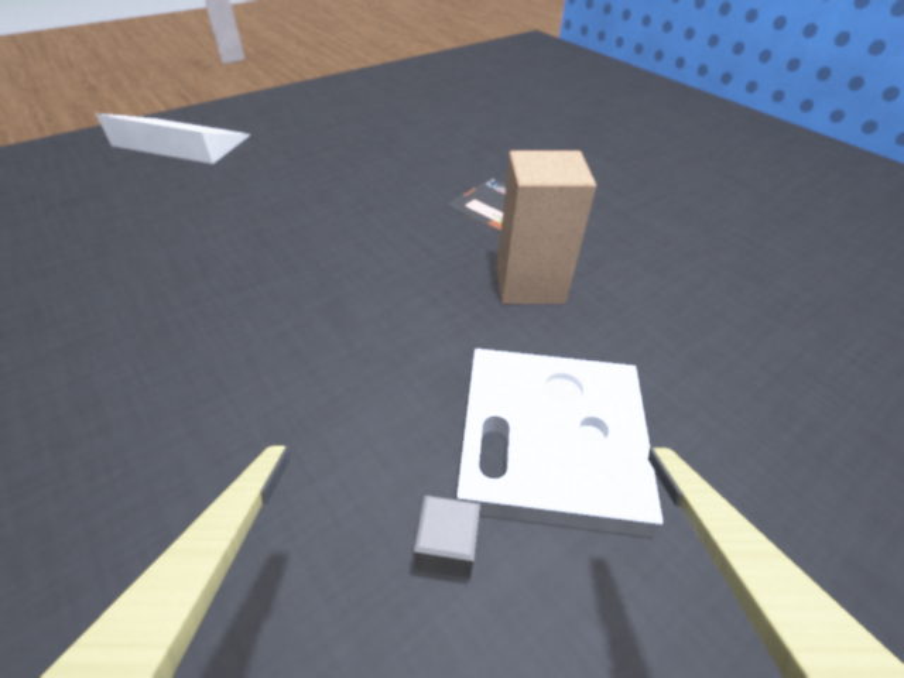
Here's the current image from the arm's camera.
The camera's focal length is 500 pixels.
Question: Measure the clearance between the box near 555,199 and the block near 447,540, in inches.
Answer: 5.3 inches

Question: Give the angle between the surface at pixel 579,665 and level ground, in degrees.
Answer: 0°

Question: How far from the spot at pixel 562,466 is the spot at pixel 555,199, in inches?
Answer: 5.0 inches

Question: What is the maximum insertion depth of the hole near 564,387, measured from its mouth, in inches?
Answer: 0.2 inches

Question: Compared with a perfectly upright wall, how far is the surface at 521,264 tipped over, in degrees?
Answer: 0°

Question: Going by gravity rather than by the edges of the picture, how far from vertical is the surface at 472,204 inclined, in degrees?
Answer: 90°

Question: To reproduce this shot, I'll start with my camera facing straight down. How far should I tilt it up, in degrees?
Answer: 43°

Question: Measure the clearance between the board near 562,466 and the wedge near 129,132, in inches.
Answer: 11.5 inches

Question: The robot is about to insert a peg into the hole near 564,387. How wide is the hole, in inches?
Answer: 0.7 inches

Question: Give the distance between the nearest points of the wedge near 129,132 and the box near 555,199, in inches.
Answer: 10.1 inches

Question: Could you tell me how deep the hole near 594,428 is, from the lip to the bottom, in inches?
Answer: 0.3 inches

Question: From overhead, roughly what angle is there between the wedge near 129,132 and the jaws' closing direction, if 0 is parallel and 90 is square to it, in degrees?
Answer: 16°

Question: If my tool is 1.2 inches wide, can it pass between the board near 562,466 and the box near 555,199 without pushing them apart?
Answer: yes

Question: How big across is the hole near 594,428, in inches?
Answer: 0.5 inches

